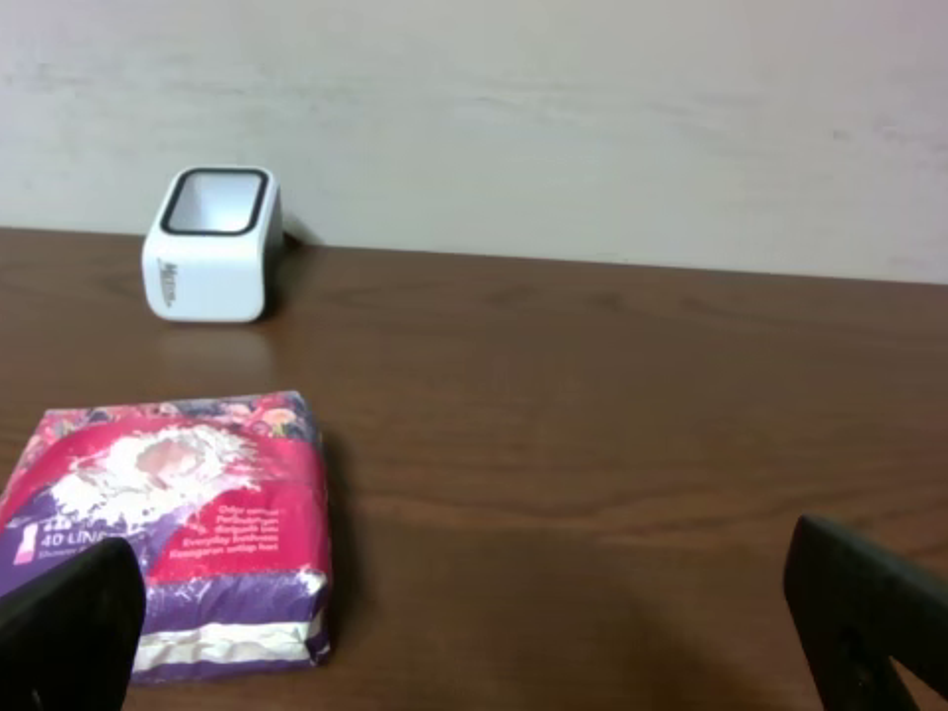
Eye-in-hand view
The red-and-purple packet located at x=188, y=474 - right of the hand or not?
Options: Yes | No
No
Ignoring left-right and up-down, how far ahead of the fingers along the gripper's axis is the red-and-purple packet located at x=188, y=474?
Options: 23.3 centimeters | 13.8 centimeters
13.8 centimeters
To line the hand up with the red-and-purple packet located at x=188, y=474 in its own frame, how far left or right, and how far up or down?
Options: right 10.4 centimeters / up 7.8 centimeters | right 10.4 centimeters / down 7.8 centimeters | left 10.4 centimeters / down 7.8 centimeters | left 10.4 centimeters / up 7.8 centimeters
left 10.4 centimeters / down 7.8 centimeters
